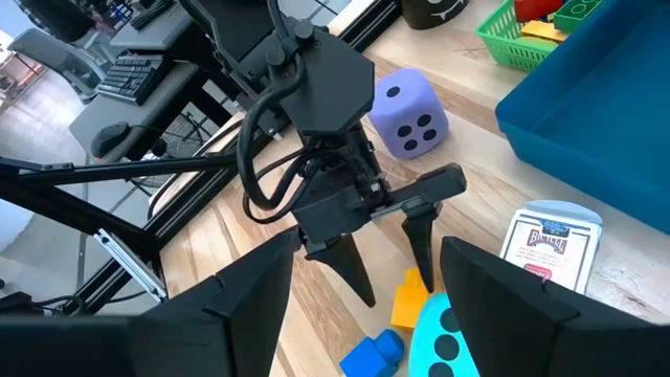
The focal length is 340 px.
The lateral correction needed for the purple die is to the right.
Projected onto the approach axis, the distance from the fingertips to the purple die comes to 29.4 cm.
